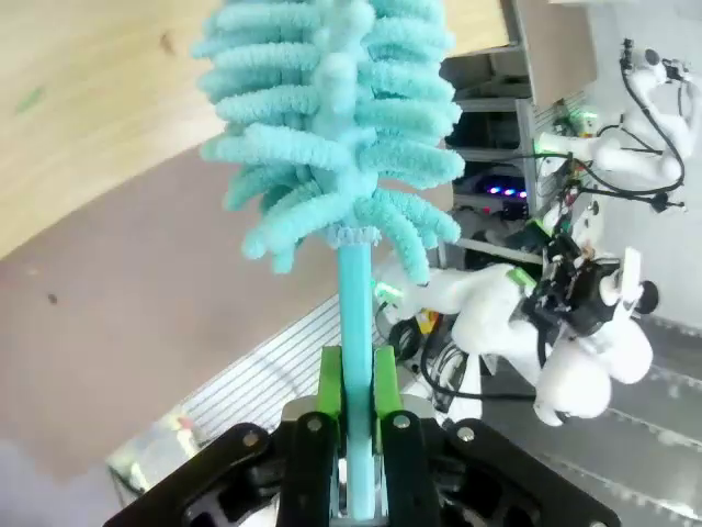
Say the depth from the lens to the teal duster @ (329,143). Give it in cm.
Its depth is about 9.1 cm.
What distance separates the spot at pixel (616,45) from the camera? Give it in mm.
I'd say 2122 mm.
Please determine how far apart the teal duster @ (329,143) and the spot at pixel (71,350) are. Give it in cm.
Roughly 64.7 cm in a straight line.
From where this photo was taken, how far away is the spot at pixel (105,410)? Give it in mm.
It's roughly 580 mm from the lens.
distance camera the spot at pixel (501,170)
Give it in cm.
The spot at pixel (501,170) sits about 239.9 cm away.
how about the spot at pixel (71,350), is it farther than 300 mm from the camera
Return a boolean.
true
